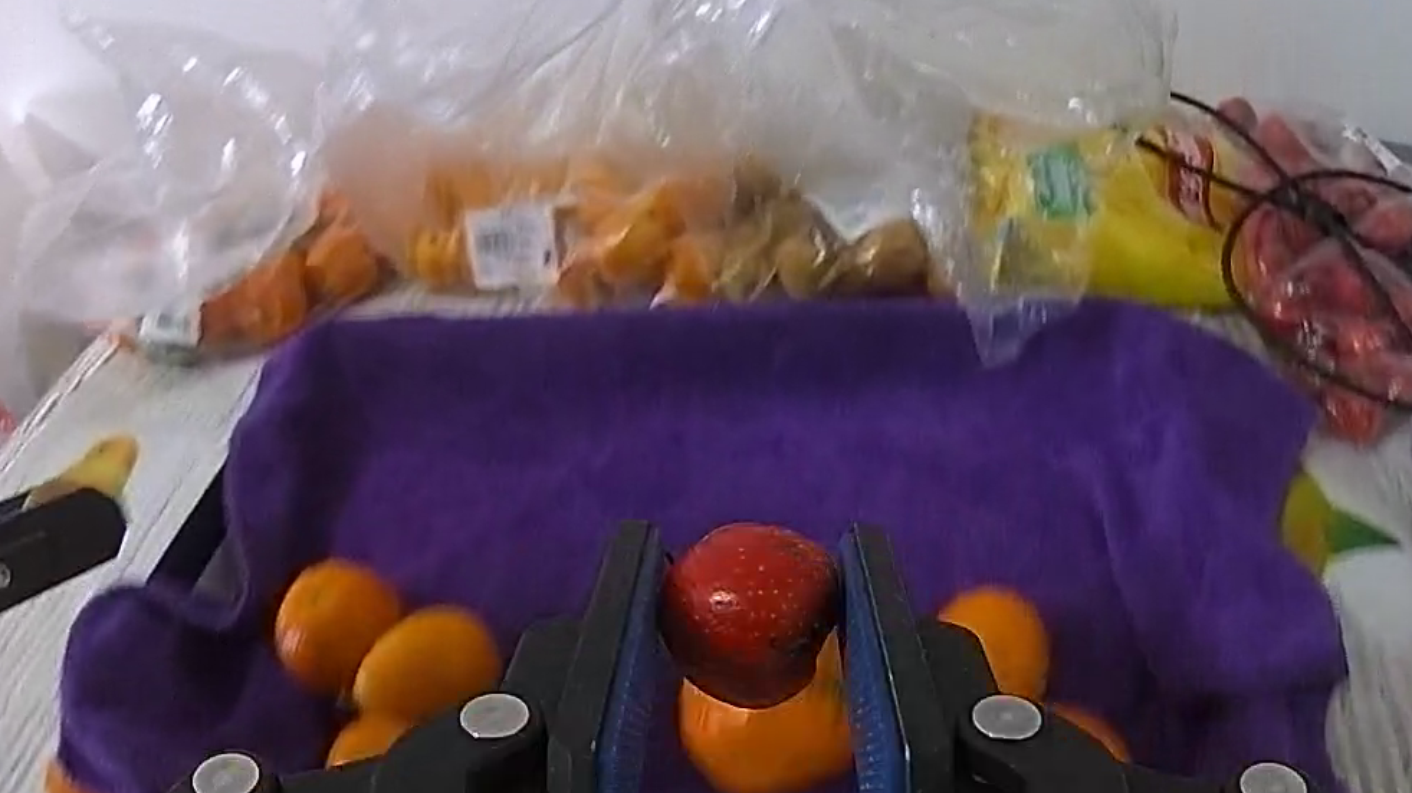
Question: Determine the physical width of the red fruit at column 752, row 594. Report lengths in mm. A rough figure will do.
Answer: 21

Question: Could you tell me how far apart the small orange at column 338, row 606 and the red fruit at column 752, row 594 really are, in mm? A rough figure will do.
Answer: 177

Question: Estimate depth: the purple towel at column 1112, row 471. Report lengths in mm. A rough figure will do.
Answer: 261

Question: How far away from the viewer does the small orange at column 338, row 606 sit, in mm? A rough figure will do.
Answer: 226

